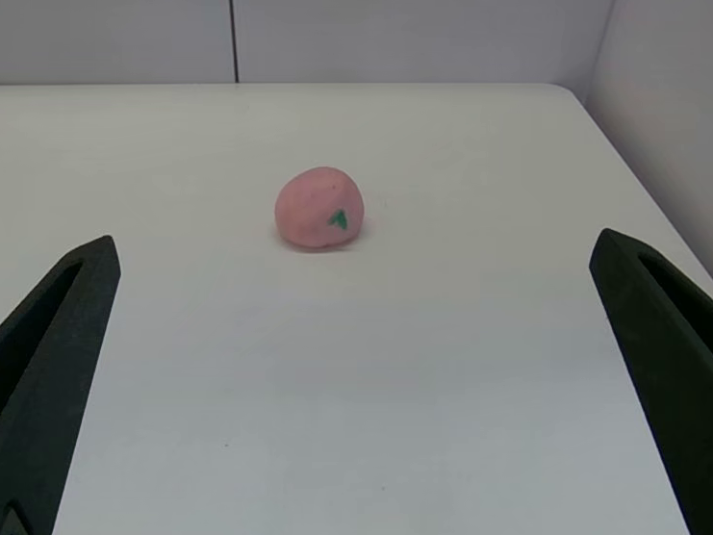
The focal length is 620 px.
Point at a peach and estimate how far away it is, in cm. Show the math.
Position in the image: (318, 206)
Edges: (274, 209), (364, 209)
Apparent span = 364 − 274 = 90 px
Actual span ≈ 6.0 cm
Depth = focal length × actual span / apparent span = 620 × 6.0 / 90 = 41.3 cm
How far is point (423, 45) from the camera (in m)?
0.634
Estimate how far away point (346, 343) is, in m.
0.357
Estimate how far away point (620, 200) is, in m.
0.470
